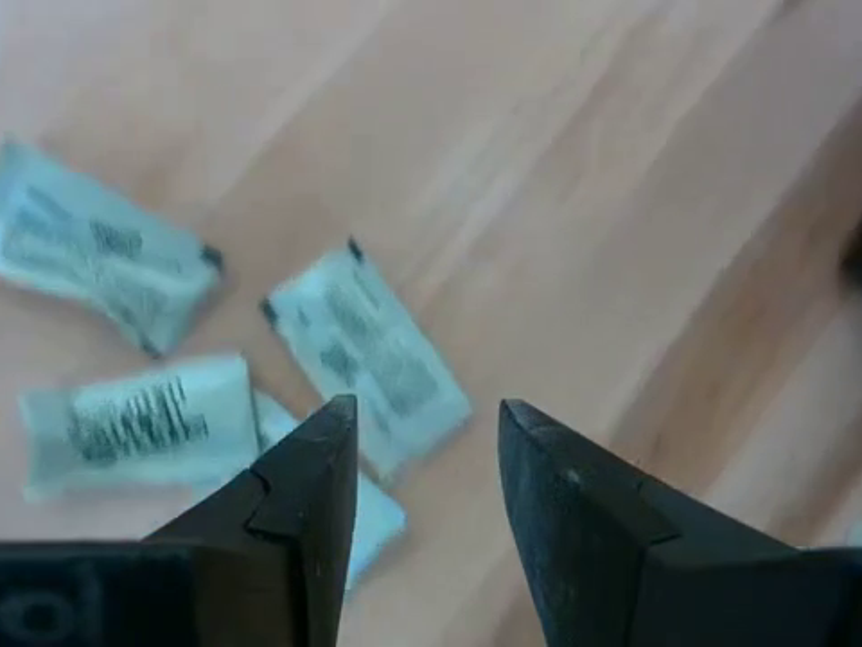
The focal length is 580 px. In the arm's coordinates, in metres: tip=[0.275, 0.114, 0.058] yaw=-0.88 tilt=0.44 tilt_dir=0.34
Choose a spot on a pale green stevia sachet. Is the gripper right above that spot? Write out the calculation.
Pale green stevia sachet: at (58, 234)
Going straight down, the gripper lands at: (384, 408)
Offset right in the image ≈ -0.087 m
Offset up in the image ≈ 0.046 m
Image right, in the arm's axes = (cos(yaw), sin(yaw)) = (cos(-0.88), sin(-0.88)) = (0.637, -0.771)
Image up, in the arm's axes = (-sin(yaw), cos(yaw)) = (0.771, 0.637)
Move = offset right * image right + offset up * image up = -0.087 * (0.637, -0.771) + 0.046 * (0.771, 0.637) = (-0.020, 0.096) m
Target = tip + move = (0.275, 0.114) + (-0.020, 0.096) = (0.255, 0.210) m
Length of the move = sqrt((-0.020)^2 + 0.096^2) = 0.098 m
Lined up (within 0.02 m)? 0.098 >= 0.02, so no
